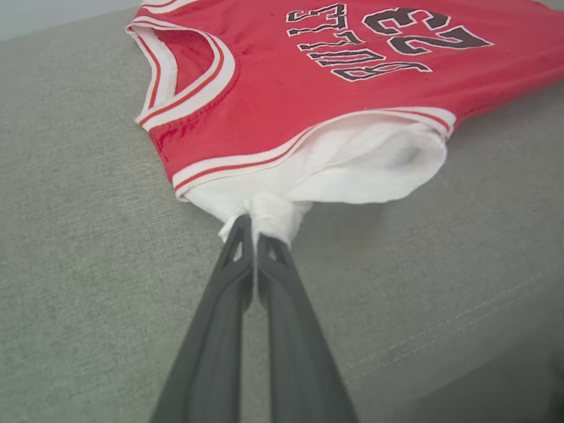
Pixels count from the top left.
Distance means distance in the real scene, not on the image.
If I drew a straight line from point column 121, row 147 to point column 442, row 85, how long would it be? Somewhere around 25.1 cm.
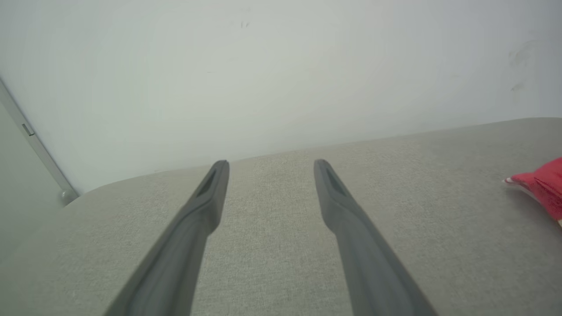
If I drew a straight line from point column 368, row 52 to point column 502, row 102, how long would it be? Somewhere around 45.6 cm.
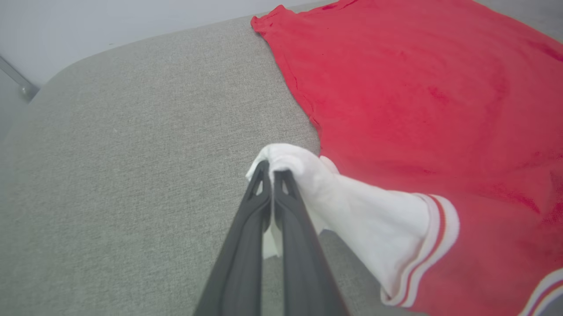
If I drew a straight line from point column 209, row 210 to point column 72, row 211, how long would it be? Somewhere around 12.7 cm.
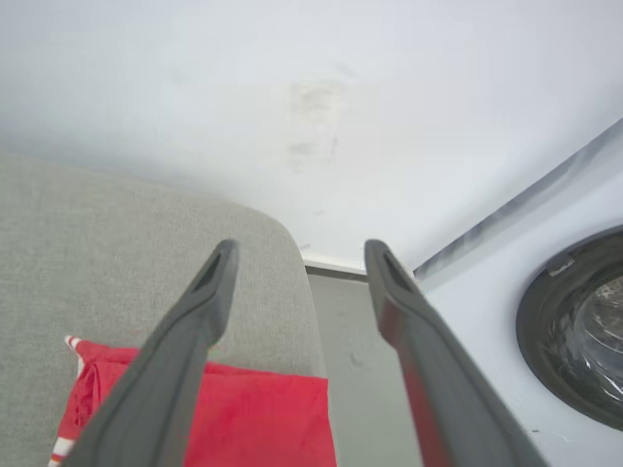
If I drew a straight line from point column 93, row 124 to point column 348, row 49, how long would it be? Somewhere around 39.6 cm.
